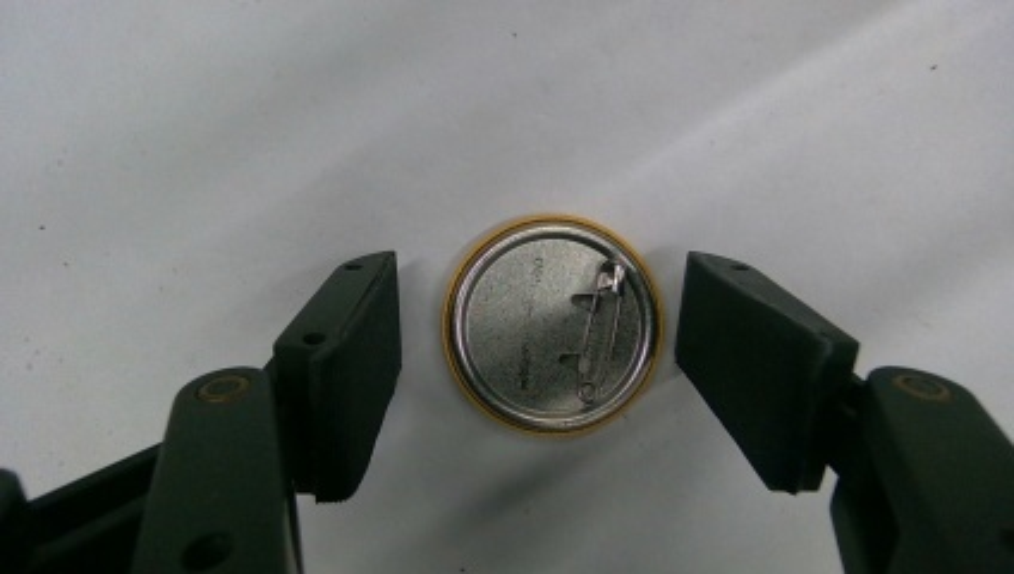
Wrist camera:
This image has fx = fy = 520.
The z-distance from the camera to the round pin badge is eleven centimetres.
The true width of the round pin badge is four centimetres.
